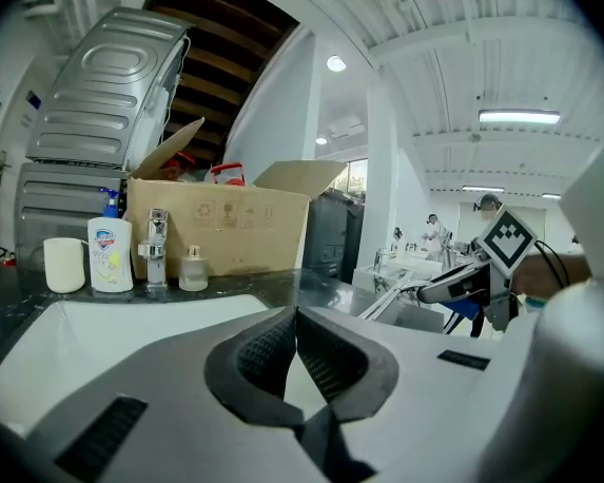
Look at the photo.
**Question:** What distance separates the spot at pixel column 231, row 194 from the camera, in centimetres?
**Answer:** 39.0 cm

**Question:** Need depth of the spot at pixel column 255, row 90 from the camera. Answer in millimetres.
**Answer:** 1401 mm

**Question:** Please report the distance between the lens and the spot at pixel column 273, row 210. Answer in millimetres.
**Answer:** 486 mm

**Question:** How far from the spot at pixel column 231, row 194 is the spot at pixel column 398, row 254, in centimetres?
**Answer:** 158.2 cm

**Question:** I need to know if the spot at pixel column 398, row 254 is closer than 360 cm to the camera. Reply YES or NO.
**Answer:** YES

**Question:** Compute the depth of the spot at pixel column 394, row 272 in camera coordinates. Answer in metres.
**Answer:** 1.171 m

